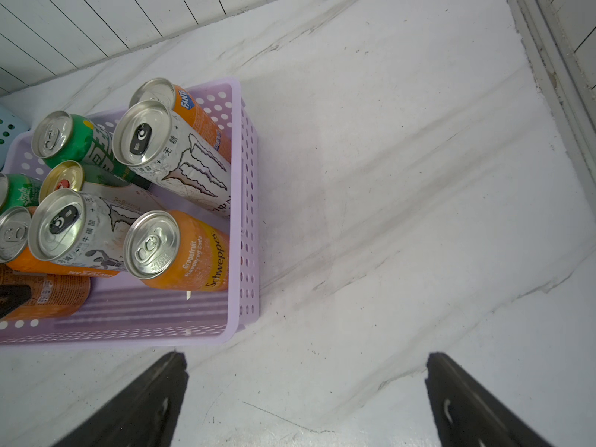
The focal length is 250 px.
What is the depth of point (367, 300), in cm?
26.5
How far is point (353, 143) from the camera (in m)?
0.313
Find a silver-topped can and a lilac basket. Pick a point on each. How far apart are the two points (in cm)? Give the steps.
Silver-topped can: pixel (162, 149), depth ≈ 19.1 cm
Lilac basket: pixel (127, 314), depth ≈ 32.4 cm
Difference across the image ≈ 20.2 cm
Depth difference = 32.4 - 19.1 = 13.3 cm
Total distance = sqrt(difference across the image^2 + depth difference^2) = sqrt(20.2^2 + 13.3^2) = 24.2 cm
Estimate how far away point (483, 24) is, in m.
0.317
